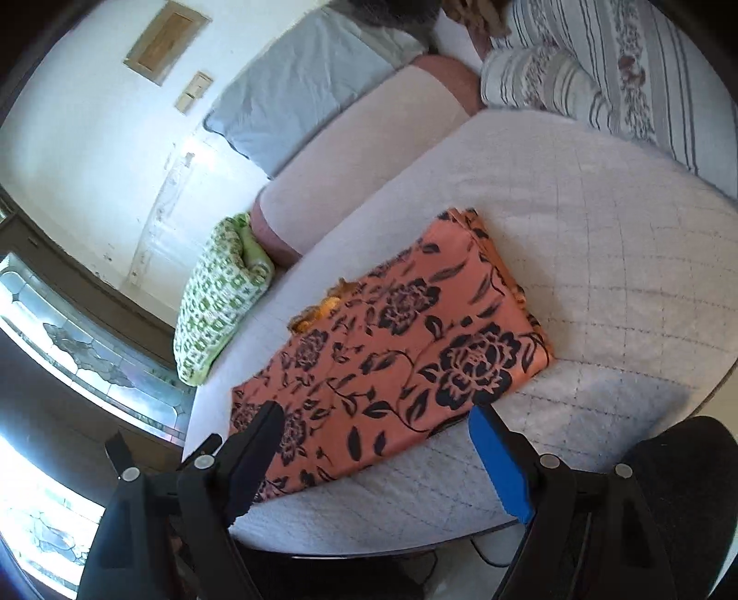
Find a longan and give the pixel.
No longan in view, so I can't say.

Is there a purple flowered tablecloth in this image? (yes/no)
No.

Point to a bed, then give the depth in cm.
(600, 231), 20 cm

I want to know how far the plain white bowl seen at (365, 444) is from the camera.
No plain white bowl in view, so I can't say.

